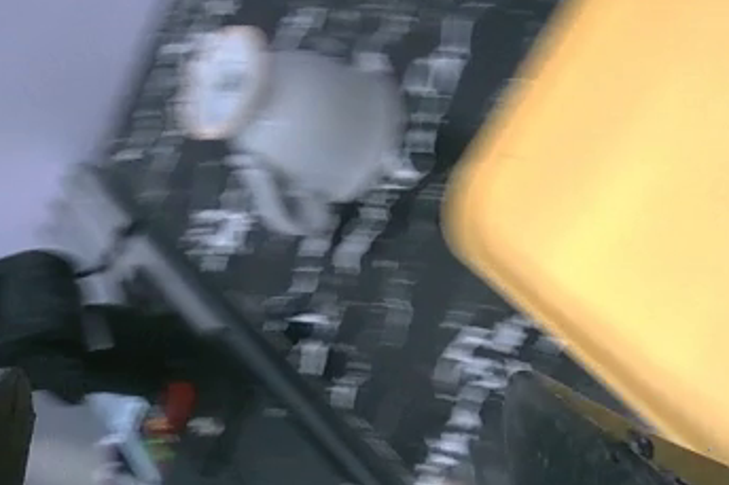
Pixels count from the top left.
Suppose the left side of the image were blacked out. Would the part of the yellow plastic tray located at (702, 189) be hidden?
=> no
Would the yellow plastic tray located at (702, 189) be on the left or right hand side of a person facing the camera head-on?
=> left
